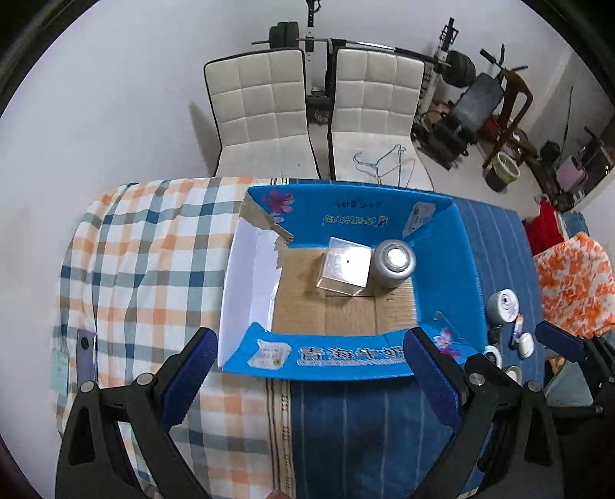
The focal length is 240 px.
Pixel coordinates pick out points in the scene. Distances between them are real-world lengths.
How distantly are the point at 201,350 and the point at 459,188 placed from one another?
5.964ft

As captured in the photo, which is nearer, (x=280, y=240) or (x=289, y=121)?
(x=280, y=240)

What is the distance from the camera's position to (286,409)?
31.0 centimetres

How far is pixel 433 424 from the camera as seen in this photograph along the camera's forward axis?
29.1cm

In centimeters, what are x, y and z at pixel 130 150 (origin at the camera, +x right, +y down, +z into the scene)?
(-57.2, -35.5, 52.8)

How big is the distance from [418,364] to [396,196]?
0.29 meters

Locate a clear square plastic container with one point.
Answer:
(343, 269)

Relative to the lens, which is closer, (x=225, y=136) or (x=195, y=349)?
(x=195, y=349)

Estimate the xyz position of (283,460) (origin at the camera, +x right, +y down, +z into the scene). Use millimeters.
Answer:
(-40, 318, 274)

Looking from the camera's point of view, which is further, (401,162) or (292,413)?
(401,162)

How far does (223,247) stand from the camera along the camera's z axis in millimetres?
409

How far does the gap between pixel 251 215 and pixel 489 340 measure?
0.49 m

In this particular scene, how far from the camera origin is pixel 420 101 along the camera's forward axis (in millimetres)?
1519

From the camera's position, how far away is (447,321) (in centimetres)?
30.4

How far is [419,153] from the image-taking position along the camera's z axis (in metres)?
1.51

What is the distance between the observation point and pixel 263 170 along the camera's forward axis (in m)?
0.88

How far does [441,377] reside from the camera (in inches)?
2.85

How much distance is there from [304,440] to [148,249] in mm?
454
